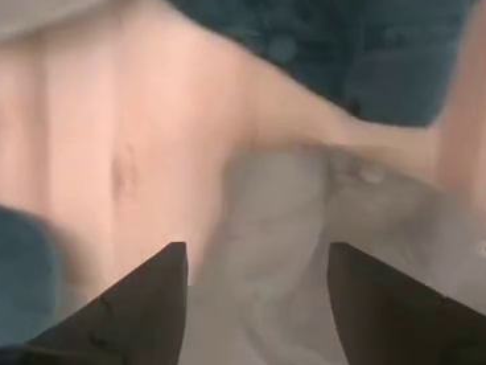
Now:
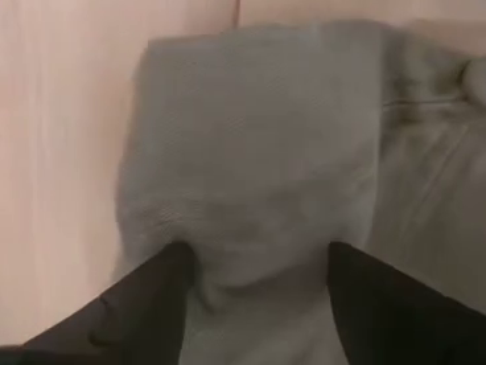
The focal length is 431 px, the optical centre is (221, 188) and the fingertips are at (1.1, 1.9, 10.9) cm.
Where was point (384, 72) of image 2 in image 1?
[324, 166]
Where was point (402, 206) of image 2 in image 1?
[338, 228]
